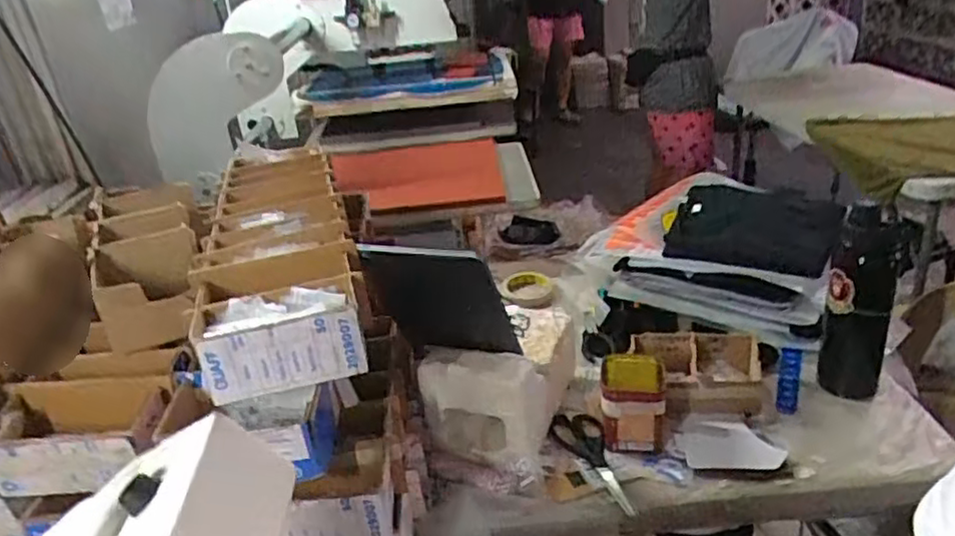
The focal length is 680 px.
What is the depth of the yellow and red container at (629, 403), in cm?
89.8
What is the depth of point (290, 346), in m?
0.646
